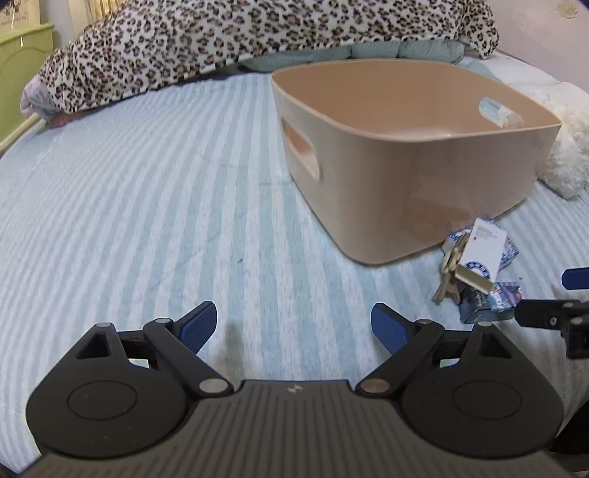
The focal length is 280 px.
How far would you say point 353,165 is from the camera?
0.471 ft

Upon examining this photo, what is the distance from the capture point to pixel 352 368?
156mm

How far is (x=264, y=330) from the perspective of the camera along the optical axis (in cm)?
17.6

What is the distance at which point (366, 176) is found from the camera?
14.3cm

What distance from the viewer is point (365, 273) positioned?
204 millimetres

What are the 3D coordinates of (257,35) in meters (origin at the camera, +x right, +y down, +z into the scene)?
(-0.090, -0.486, 0.520)

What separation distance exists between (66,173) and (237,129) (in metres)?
0.318

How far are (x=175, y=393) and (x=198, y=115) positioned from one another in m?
0.473

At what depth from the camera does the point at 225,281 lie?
8.00 inches

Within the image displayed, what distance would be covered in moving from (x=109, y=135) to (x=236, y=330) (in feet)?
1.583

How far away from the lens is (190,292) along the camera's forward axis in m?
0.197

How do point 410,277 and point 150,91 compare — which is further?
point 150,91

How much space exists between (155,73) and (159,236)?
564mm

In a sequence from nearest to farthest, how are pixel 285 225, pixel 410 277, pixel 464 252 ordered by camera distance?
1. pixel 464 252
2. pixel 410 277
3. pixel 285 225

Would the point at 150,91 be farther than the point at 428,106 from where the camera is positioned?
Yes

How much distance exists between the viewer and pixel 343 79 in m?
0.272

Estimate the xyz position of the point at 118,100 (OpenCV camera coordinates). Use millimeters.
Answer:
(-502, -393, 587)

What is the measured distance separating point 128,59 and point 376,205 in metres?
0.740

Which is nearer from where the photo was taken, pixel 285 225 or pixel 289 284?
pixel 289 284

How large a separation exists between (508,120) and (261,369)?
39.0 centimetres

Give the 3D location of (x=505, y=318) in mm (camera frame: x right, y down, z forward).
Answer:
(161, 60, 159)

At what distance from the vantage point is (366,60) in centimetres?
26.5

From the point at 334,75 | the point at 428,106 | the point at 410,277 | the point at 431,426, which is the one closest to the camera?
the point at 431,426
